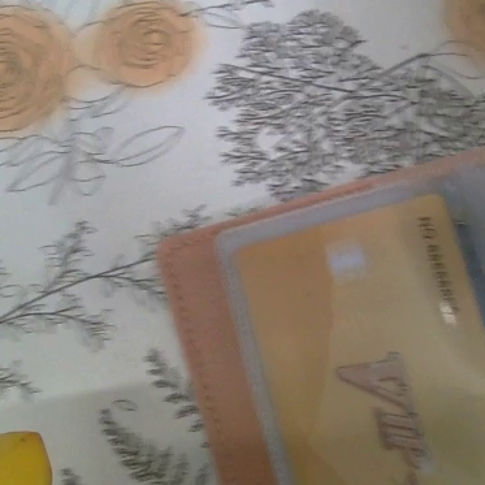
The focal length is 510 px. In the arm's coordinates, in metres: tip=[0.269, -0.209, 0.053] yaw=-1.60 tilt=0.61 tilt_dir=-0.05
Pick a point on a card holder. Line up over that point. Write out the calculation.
Card holder: pixel (380, 451)
Going straight down, the gripper lands at: (297, 424)
Gap right in the image ~ 0.020 m
Gap up in the image ~ -0.007 m
Image right, in the arm's axes = (cos(yaw), sin(yaw)) = (cos(-1.60), sin(-1.60)) = (-0.029, -1.000)
Image up, in the arm's axes = (-sin(yaw), cos(yaw)) = (1.000, -0.029)
Move = gap right * image right + gap up * image up = 0.020 * (-0.029, -1.000) + (-0.007) * (1.000, -0.029) = (-0.008, -0.020) m
New position = tip + move = (0.269, -0.209) + (-0.008, -0.020) = (0.261, -0.229) m
Distance to move = sqrt((-0.008)**2 + (-0.020)**2) = 0.022 m
Lined up before the move (within 0.02 m)? 0.022 >= 0.02, so no
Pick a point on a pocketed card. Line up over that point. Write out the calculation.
Pocketed card: pixel (408, 481)
Going straight down, the gripper lands at: (297, 424)
Gap right in the image ~ 0.027 m
Gap up in the image ~ -0.014 m
Image right, in the arm's axes = (cos(yaw), sin(yaw)) = (cos(-1.60), sin(-1.60)) = (-0.029, -1.000)
Image up, in the arm's axes = (-sin(yaw), cos(yaw)) = (1.000, -0.029)
Move = gap right * image right + gap up * image up = 0.027 * (-0.029, -1.000) + (-0.014) * (1.000, -0.029) = (-0.015, -0.027) m
New position = tip + move = (0.269, -0.209) + (-0.015, -0.027) = (0.254, -0.236) m
Distance to move = sqrt((-0.015)**2 + (-0.027)**2) = 0.031 m
Lined up before the move (within 0.02 m)? 0.031 >= 0.02, so no
